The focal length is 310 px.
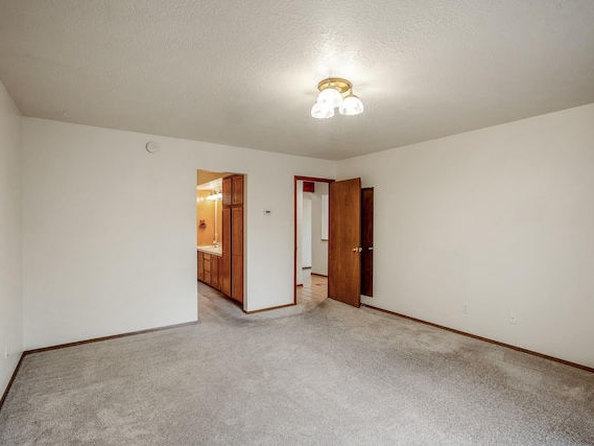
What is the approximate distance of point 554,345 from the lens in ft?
10.2

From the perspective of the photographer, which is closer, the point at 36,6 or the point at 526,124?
the point at 36,6

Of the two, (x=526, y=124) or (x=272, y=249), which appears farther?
(x=272, y=249)

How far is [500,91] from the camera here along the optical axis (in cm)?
258

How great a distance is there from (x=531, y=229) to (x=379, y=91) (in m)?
2.22

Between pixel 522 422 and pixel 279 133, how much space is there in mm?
3488

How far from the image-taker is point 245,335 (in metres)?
3.76

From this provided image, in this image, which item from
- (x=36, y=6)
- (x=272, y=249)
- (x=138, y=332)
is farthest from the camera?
(x=272, y=249)

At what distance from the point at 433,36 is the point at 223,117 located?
2109 millimetres

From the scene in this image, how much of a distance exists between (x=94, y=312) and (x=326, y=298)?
3528mm

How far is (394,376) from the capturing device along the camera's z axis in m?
2.77

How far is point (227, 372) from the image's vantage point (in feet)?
9.34

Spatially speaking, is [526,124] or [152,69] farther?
[526,124]

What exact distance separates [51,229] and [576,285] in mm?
5354

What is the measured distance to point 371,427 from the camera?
2.08 metres

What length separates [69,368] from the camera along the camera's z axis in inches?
114

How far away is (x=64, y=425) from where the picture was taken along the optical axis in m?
2.09

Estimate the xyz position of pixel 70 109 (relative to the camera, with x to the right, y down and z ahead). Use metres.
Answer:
(-2.20, -1.10, 3.00)

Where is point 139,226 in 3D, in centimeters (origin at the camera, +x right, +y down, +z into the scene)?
(-195, 4, 383)

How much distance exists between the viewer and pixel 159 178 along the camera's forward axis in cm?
395

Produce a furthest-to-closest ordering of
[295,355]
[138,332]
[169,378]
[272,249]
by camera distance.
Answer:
[272,249], [138,332], [295,355], [169,378]

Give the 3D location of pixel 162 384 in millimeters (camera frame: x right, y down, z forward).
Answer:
(-1142, 1369, 2621)

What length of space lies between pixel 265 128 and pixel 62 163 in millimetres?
2264
